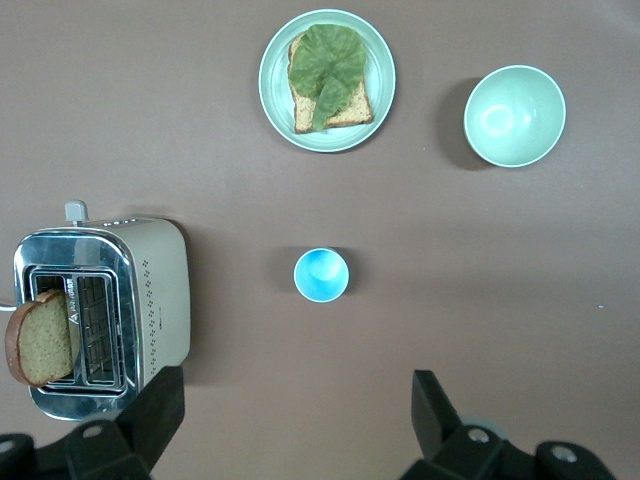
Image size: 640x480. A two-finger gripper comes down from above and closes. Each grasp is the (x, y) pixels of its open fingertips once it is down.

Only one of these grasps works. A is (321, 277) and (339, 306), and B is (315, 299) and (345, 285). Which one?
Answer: A

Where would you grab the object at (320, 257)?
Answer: [[294, 262], [350, 276]]

